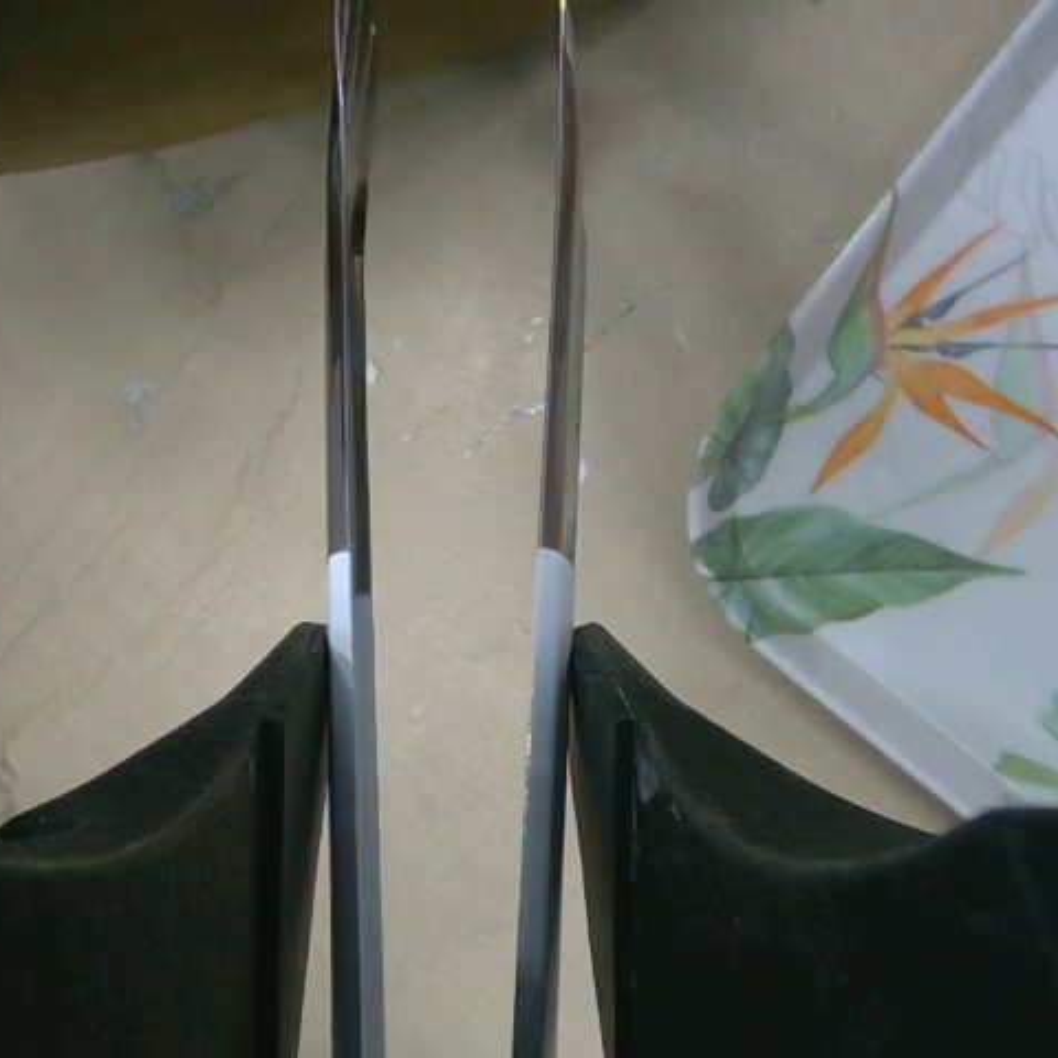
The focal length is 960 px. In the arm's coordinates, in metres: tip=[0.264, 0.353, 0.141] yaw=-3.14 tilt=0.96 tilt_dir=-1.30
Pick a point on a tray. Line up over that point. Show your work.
Tray: pixel (1037, 483)
Where the gripper would land: (611, 603)
Gap right in the picture ≈ 0.104 m
Gap up in the picture ≈ 0.030 m
Picture right, in the arm's axes = (cos(yaw), sin(yaw)) = (cos(-3.14), sin(-3.14)) = (-1.000, -0.002)
Picture up, in the arm's axes = (-sin(yaw), cos(yaw)) = (0.002, -1.000)
Move = gap right × picture right + gap up × picture up = 0.104 × (-1.000, -0.002) + 0.030 × (0.002, -1.000) = (-0.104, -0.030) m
Target = tip + move = (0.264, 0.353) + (-0.104, -0.030) = (0.160, 0.323) m
Length of the move = √((-0.104)² + (-0.030)²) = 0.108 m
Lined up before moving (within 0.02 m)? 0.108 ≥ 0.02, so no
